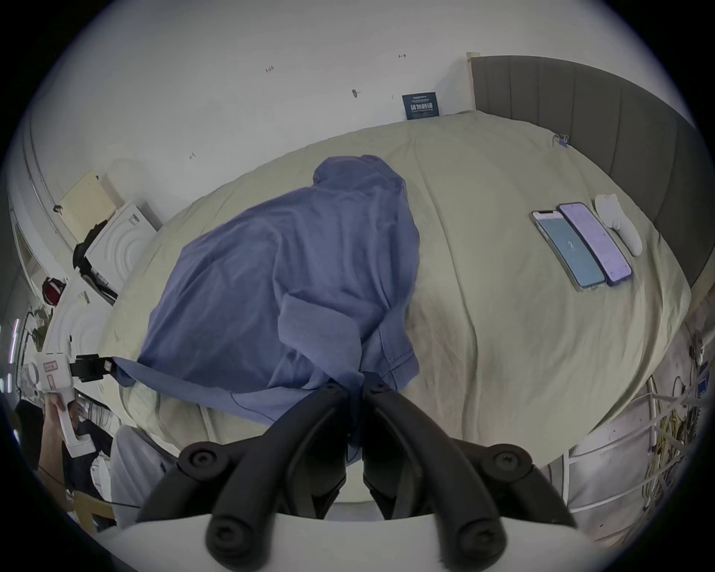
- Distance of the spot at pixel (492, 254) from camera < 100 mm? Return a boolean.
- False
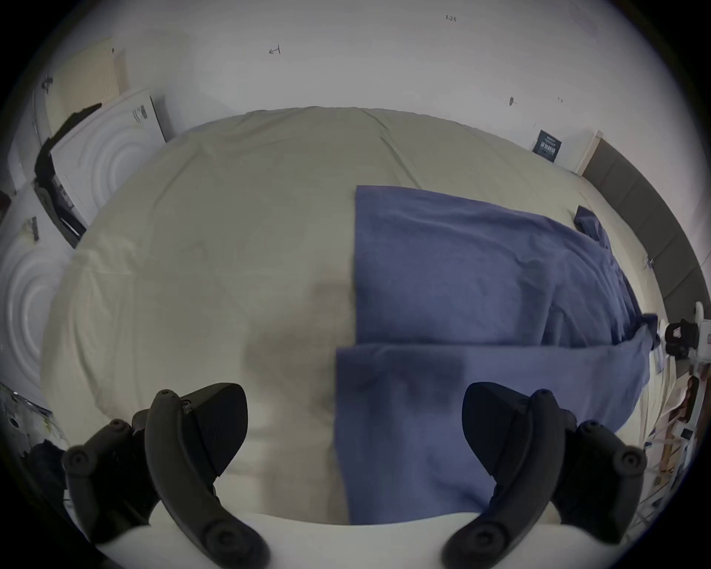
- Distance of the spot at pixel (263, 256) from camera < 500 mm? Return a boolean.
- True
